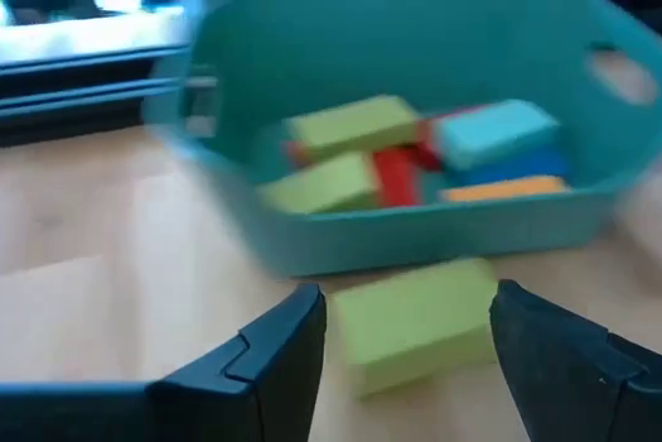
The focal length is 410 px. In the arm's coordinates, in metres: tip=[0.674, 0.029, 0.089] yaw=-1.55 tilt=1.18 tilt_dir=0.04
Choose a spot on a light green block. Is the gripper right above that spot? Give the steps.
Light green block: pixel (411, 316)
Spot straight below the gripper: (404, 408)
Offset right in the picture ~ 0.003 m
Offset up in the picture ~ 0.019 m
Picture right, in the arm's axes = (cos(yaw), sin(yaw)) = (cos(-1.55), sin(-1.55)) = (0.021, -1.000)
Picture up, in the arm's axes = (-sin(yaw), cos(yaw)) = (1.000, 0.021)
Move = offset right * picture right + offset up * picture up = 0.003 * (0.021, -1.000) + 0.019 * (1.000, 0.021) = (0.019, -0.003) m
Target = tip + move = (0.674, 0.029) + (0.019, -0.003) = (0.693, 0.026) m
Length of the move = sqrt(0.019**2 + (-0.003)**2) = 0.019 m
Lined up (within 0.02 m)? 0.019 < 0.02, so yes
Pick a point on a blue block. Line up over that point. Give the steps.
Blue block: pixel (484, 134)
Spot straight below the gripper: (404, 408)
Offset right in the picture ~ 0.052 m
Offset up in the picture ~ 0.131 m
Picture right, in the arm's axes = (cos(yaw), sin(yaw)) = (cos(-1.55), sin(-1.55)) = (0.021, -1.000)
Picture up, in the arm's axes = (-sin(yaw), cos(yaw)) = (1.000, 0.021)
Move = offset right * picture right + offset up * picture up = 0.052 * (0.021, -1.000) + 0.131 * (1.000, 0.021) = (0.132, -0.049) m
Target = tip + move = (0.674, 0.029) + (0.132, -0.049) = (0.806, -0.020) m
Length of the move = sqrt(0.132**2 + (-0.049)**2) = 0.141 m
Lined up already (within 0.02 m)? 0.141 >= 0.02, so no
